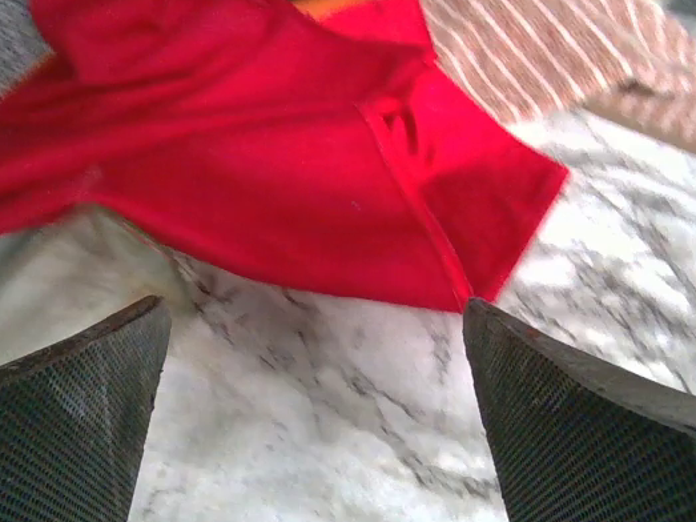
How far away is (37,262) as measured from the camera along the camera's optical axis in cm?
21.2

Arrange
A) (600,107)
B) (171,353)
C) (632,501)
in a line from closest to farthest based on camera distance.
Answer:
(632,501) < (171,353) < (600,107)

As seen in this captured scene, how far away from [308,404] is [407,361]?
1.87 inches

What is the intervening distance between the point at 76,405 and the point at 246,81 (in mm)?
248

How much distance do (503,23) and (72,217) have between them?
0.265 meters

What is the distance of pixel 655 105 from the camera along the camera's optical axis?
1.076ft

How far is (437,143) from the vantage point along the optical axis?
0.295 meters

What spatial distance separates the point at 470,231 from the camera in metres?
0.270

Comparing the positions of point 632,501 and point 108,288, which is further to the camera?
point 108,288

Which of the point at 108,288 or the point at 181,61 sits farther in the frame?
the point at 181,61

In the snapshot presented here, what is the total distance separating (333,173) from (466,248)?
0.268ft

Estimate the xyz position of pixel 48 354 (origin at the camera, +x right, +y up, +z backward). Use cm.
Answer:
(-5.8, -1.8, -9.7)

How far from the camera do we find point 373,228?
226 millimetres

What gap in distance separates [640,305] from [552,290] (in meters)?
0.042

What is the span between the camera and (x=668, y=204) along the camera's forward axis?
295mm

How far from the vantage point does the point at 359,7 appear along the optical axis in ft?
1.089

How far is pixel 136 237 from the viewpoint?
200 mm

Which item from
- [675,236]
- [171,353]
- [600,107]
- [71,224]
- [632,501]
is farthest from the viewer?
[600,107]

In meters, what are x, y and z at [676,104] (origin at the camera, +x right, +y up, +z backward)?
(0.202, 0.096, -0.326)

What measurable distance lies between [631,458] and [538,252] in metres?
0.210

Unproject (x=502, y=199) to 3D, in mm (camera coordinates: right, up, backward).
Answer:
(83, 33, -284)

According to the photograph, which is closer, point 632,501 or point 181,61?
point 632,501

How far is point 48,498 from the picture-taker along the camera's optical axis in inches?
3.36
